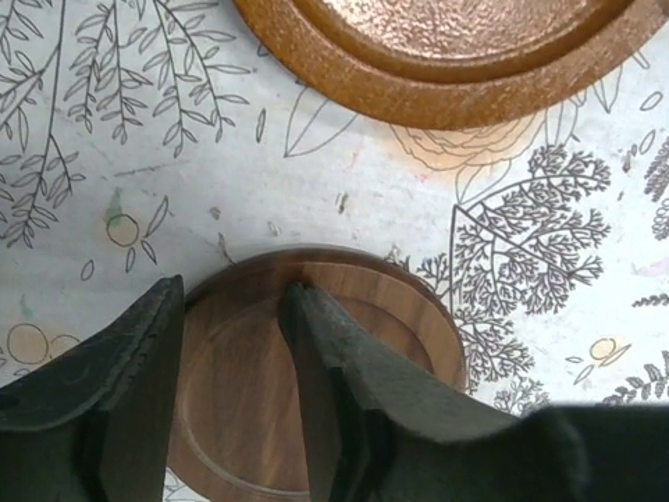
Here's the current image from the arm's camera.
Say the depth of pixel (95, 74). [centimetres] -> 12.5 centimetres
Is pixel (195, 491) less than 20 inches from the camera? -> yep
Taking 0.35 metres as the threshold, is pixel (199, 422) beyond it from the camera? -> nope
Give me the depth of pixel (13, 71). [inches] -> 4.8 inches
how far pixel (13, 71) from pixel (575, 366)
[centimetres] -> 17.0 centimetres
